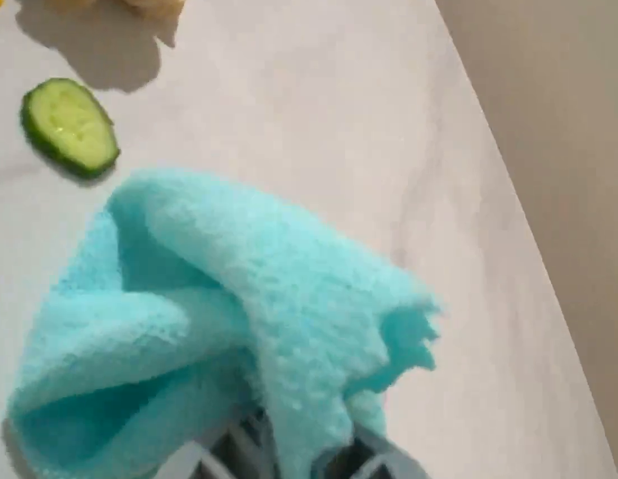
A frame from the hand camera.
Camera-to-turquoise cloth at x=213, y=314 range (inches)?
4.2
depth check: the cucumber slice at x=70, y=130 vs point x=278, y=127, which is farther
point x=278, y=127
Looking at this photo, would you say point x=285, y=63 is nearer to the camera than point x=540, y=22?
yes
